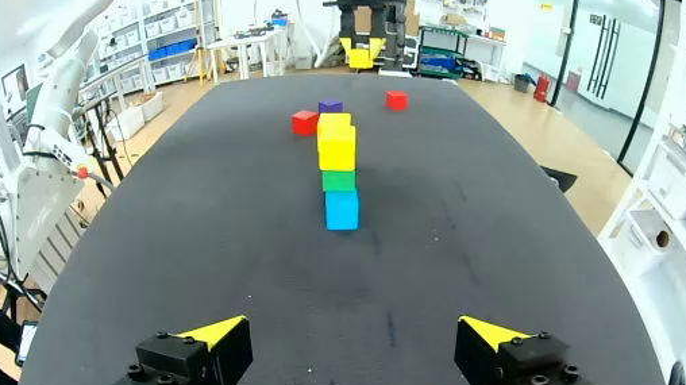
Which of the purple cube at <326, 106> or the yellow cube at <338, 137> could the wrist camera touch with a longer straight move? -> the purple cube
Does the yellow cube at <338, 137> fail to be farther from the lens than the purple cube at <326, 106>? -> yes
